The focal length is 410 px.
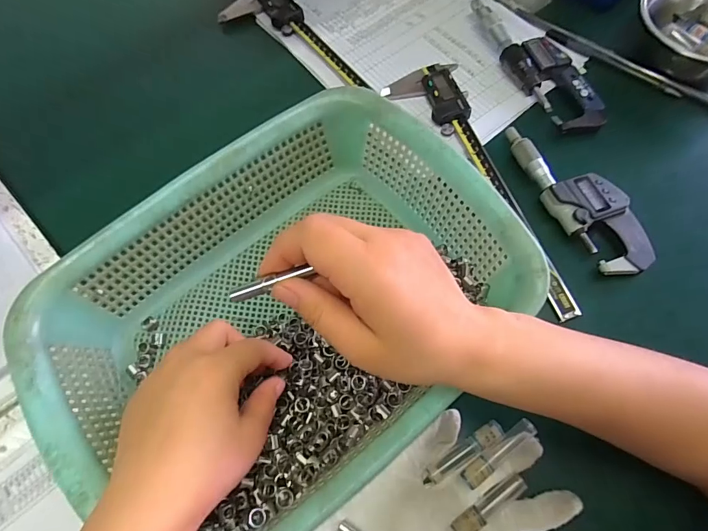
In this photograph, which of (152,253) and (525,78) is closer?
(152,253)

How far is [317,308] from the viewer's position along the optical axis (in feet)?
0.661

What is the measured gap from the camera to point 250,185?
318 mm

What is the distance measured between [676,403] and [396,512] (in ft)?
0.592

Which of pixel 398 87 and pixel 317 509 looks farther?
pixel 398 87

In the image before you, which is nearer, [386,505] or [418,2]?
[386,505]

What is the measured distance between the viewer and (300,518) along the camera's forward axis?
21.0 centimetres

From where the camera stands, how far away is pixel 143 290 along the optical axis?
31.8 centimetres

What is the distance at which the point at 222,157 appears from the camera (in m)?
0.289

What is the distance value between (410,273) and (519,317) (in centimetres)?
7.5

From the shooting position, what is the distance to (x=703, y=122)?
37.0 centimetres

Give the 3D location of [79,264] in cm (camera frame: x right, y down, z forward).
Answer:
(-17.7, 0.0, 27.0)

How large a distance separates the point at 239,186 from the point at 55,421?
0.614 ft

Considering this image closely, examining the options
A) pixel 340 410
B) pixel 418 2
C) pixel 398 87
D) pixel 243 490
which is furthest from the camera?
pixel 418 2

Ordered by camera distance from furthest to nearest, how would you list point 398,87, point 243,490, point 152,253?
point 398,87, point 152,253, point 243,490

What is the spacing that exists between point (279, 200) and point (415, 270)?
18.4 centimetres

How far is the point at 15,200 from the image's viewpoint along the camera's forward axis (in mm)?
400

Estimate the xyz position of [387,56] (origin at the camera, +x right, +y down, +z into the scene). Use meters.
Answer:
(0.036, -0.218, 0.434)

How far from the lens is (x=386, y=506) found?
0.876 ft

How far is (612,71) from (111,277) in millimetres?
481

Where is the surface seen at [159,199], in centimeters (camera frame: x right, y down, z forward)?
(-13.0, -4.4, 28.0)

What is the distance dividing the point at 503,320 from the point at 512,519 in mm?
145

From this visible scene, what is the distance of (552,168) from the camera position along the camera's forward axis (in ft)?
1.139
